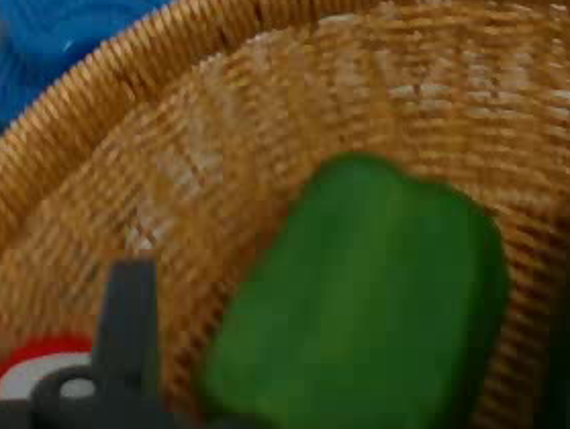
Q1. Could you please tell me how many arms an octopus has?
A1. Eight

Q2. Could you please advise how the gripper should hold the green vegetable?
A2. Gently, so it isn't crushed

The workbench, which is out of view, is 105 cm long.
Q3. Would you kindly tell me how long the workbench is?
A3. 105 cm

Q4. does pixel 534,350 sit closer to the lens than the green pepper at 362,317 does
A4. No.

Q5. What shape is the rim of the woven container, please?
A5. Curved, like a rounded arc

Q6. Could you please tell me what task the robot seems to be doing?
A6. Handling items in a basket

